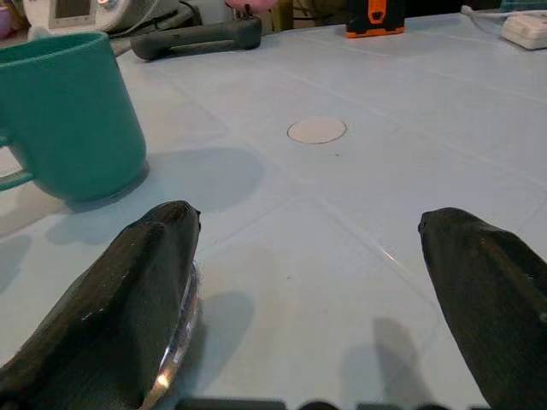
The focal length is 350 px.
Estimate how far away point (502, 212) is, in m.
0.186
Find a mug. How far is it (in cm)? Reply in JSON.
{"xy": [71, 128], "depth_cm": 20.1}
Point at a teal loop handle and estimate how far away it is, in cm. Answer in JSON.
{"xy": [14, 179], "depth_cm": 21.0}
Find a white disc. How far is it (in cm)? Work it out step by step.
Position in the image: (314, 130)
Edges: (287, 132), (345, 127)
Apparent size = √((345 - 287)² + (132 - 127)²) = 58 px
Physical size ≈ 4.8 cm
Depth = focal length · physical size / apparent size = 350 · 4.8 / 58 = 29.0 cm
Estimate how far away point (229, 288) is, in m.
0.170
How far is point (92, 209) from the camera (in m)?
0.241
